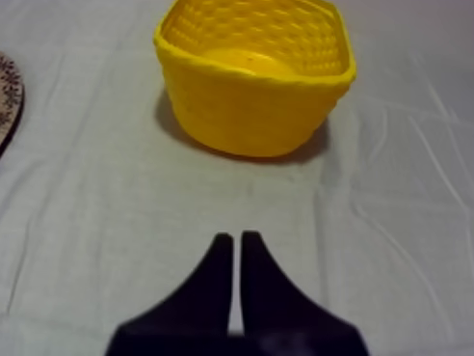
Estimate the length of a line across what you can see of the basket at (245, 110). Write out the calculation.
True span ≈ 16.2 cm
Edges: (164, 75), (355, 75)
Apparent span = 355 − 164 = 191 px
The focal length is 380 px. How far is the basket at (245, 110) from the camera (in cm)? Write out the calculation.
Depth = focal length × true span / apparent span = 380 × 16.2 / 191 = 32.2 cm
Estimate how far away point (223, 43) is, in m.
0.47
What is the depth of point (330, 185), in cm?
35.9
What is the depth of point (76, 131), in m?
0.34
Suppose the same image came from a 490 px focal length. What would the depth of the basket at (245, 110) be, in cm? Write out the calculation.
Depth = focal length × true span / apparent span = 490 × 16.2 / 191 = 41.6 cm
